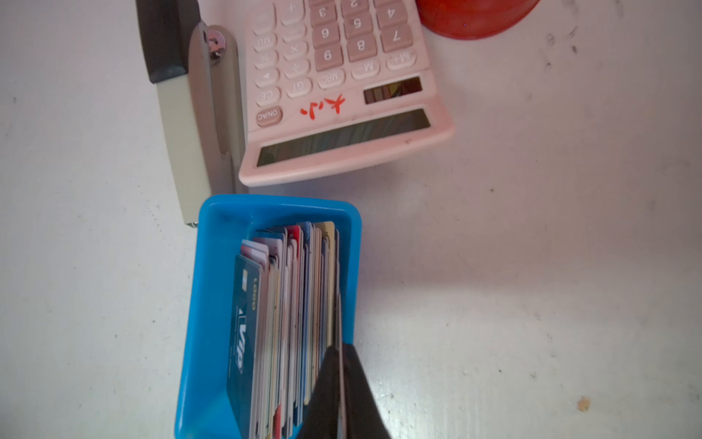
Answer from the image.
(1) Measure the straight-line distance from the spot at pixel (421, 369) to the spot at pixel (233, 75). (Unit: centimetres)
Solution: 23.0 centimetres
(2) Relative to the spot at pixel (219, 187), how far back does the spot at pixel (102, 142) sit? (Unit: centimetres)
Solution: 5.5 centimetres
(3) Kindly provide the distance between the spot at pixel (423, 54) and the spot at pixel (569, 395). (Unit: centimetres)
Solution: 19.7 centimetres
(4) Compare the depth of the spot at pixel (233, 75) and the spot at pixel (569, 395); which is closer to the camera?
Solution: the spot at pixel (569, 395)
(5) Tell me how far into the scene the spot at pixel (111, 398) sits, measured from the camera. (Unit: centimetres)
Solution: 18.8 centimetres
(6) How far off is the spot at pixel (111, 398) from the spot at pixel (219, 187)? (Unit: centimetres)
Solution: 18.0 centimetres
(7) Let me know whether the spot at pixel (423, 54) is farther from the camera than 8 centimetres.
Solution: yes
(8) Let me know the depth of the spot at pixel (421, 369). (Unit: centimetres)
Solution: 15.0 centimetres
